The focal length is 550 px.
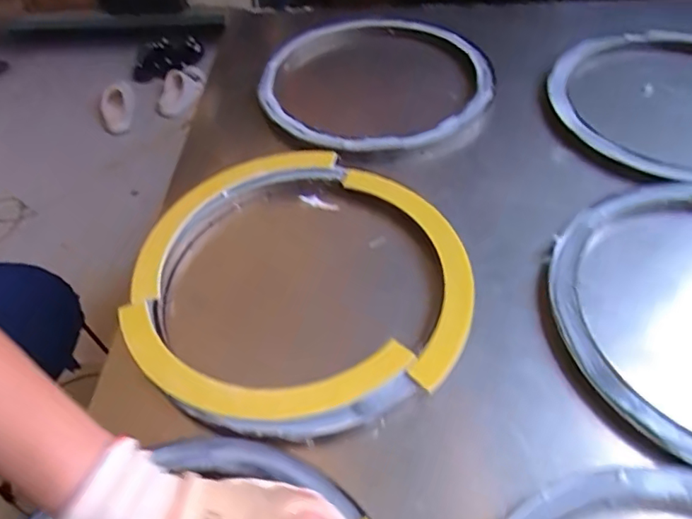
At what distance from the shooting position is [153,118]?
198.7cm

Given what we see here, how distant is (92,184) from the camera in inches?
77.02

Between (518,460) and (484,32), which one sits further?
(484,32)

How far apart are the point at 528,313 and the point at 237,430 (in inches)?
11.71

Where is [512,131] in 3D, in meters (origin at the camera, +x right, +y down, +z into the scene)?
(0.219, -0.168, 0.715)

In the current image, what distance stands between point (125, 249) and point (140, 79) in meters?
0.699

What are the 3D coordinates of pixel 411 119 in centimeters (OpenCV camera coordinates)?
(10.1, -21.4, 83.5)

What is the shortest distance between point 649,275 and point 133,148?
1815 millimetres

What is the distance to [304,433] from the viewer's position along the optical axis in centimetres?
45.8

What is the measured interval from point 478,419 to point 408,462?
0.078m

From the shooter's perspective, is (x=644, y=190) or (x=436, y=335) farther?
(x=644, y=190)

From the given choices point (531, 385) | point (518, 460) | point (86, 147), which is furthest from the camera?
point (86, 147)

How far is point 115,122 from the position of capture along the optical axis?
1.987 m

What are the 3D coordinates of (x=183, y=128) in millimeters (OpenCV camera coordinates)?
(-586, -473, 1975)

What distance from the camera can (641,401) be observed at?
1.532ft

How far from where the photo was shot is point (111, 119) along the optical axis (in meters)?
1.993

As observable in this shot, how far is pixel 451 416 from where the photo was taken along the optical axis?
19.27 inches

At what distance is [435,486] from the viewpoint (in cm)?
44.0

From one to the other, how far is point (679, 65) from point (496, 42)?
27.3 centimetres

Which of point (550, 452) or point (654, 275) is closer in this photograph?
point (550, 452)

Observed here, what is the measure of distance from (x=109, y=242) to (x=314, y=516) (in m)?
1.757

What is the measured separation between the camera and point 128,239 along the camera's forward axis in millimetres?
1855

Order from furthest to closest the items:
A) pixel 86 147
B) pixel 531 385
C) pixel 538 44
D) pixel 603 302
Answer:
pixel 86 147 → pixel 538 44 → pixel 603 302 → pixel 531 385
